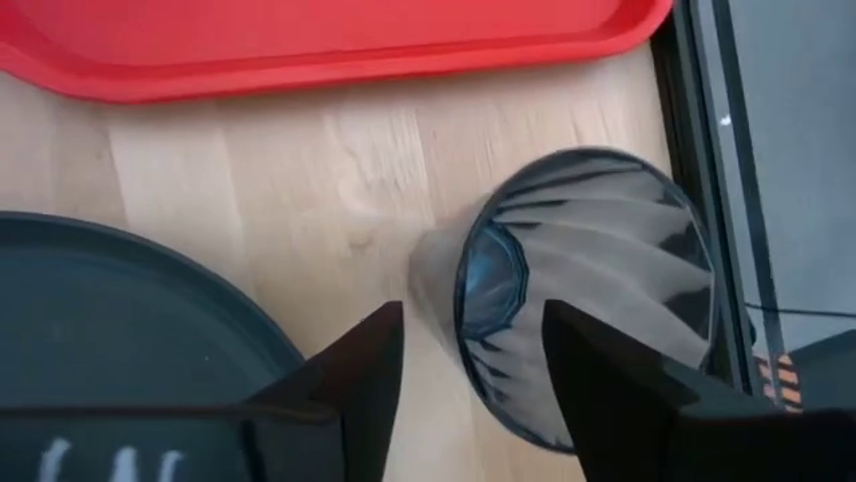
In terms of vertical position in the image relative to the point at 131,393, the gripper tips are further up.
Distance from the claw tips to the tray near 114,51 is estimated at 18.5 centimeters.
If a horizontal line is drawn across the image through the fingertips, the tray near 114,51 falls above it.
